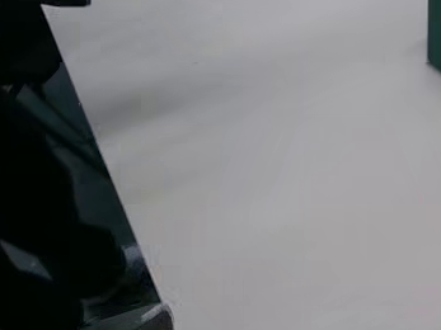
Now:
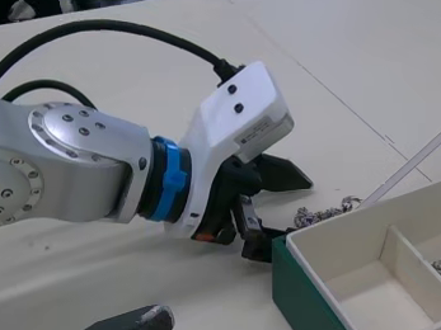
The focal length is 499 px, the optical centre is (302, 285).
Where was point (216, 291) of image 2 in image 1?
[366, 65]
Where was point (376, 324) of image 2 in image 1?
out of view
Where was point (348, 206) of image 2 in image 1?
out of view
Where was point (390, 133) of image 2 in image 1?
out of view
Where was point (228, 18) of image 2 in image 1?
out of view
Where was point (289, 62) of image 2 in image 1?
out of view
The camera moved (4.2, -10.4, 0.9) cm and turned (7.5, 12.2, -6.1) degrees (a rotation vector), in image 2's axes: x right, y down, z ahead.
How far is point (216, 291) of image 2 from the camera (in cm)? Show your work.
In image 1: (366, 65)
Lens distortion: small
With the camera's turn undone = (366, 65) rotated by (-7.5, -12.2, 6.1) degrees = (277, 143)
Disparity in y = 143 − 291 = -148 px
Pixels from centre = 143 − 285 = -142 px
Depth = (focal length × move down − pixels from centre × move ahead) ÷ disparity = (499 × (-10.4) − (-142) × 0.9) ÷ (-148) = (-5189.6 − (-127.8)) ÷ (-148) = -5061.8 ÷ (-148) = 34.2 cm
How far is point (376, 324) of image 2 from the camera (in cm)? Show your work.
In image 1: out of view, so can't triangulate
Depth by eye ≈ 31.8 cm
